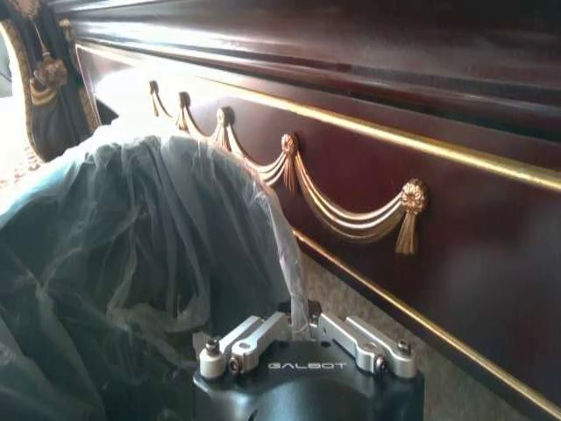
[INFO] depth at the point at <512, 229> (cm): 14.8
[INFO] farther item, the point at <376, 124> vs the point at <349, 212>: point at <349, 212>
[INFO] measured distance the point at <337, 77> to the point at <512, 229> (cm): 12.7
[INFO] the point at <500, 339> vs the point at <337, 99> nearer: point at <500, 339>
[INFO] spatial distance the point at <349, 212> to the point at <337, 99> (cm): 6.6
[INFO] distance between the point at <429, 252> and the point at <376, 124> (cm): 7.2
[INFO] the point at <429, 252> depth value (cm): 18.7
